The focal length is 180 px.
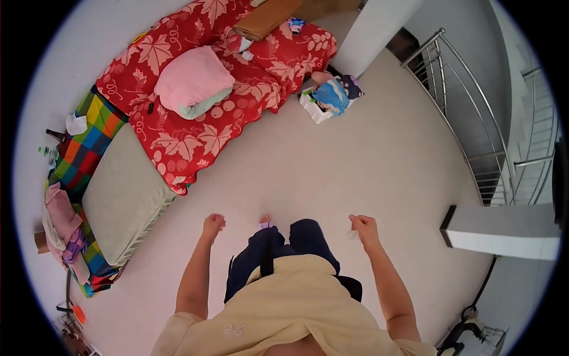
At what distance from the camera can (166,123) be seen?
88.3cm

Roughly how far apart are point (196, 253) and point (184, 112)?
0.726 m

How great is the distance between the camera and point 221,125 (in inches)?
37.30

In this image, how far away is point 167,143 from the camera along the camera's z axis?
88.4 centimetres

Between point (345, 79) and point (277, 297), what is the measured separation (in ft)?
4.848

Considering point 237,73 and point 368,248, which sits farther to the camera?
point 237,73

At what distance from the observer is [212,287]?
1.230 metres

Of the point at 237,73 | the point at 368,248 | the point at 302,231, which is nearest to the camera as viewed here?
the point at 368,248

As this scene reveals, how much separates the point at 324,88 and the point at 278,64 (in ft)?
1.282

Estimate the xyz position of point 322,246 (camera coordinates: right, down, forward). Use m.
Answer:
(0.141, 0.269, 0.746)

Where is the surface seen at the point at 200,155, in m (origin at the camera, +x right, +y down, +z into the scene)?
(-0.520, -0.164, 0.969)

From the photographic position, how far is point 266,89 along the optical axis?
100.1 cm

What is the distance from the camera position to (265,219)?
1321 mm

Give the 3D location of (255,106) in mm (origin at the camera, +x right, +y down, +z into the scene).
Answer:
(-211, -485, 1055)

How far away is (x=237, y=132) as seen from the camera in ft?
3.723

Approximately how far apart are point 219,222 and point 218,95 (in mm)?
733

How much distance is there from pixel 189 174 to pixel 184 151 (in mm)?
185

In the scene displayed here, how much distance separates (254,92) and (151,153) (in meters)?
0.731

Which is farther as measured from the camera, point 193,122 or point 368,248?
point 193,122

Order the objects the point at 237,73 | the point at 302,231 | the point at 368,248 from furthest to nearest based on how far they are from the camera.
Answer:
the point at 237,73, the point at 302,231, the point at 368,248

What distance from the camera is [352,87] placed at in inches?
47.09

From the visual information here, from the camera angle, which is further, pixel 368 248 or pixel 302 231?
pixel 302 231

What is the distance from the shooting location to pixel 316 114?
1333 millimetres
